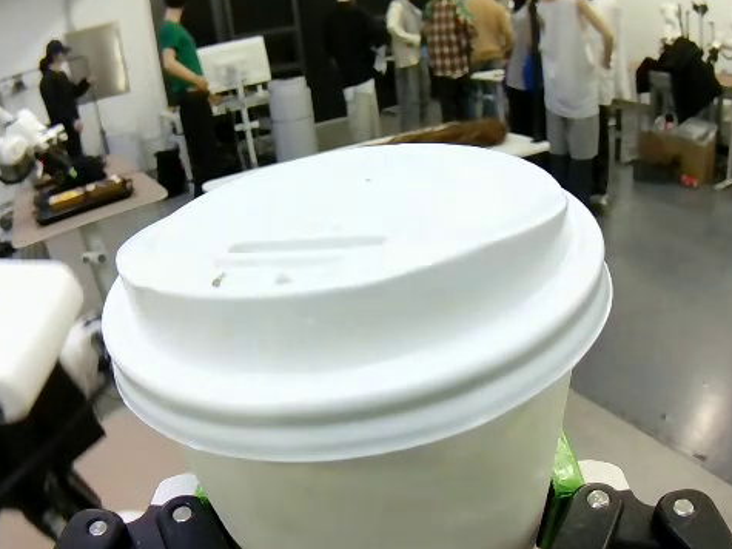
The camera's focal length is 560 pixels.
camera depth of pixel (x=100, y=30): 5171mm
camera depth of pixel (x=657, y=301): 2524mm
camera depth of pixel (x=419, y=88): 5004mm
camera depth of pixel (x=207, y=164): 4323mm
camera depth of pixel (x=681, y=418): 1804mm
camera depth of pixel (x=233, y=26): 5915mm
